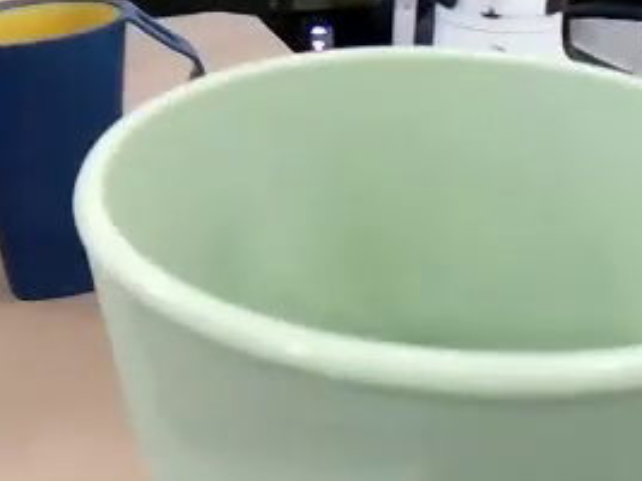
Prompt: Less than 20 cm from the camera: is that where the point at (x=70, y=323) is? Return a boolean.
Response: False

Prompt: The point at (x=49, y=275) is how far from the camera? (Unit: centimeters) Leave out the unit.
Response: 36.4

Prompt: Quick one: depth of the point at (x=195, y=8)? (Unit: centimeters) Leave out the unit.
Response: 170.9

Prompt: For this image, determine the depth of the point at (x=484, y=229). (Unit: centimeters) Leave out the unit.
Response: 12.5

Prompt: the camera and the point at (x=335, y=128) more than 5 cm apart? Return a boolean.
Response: True

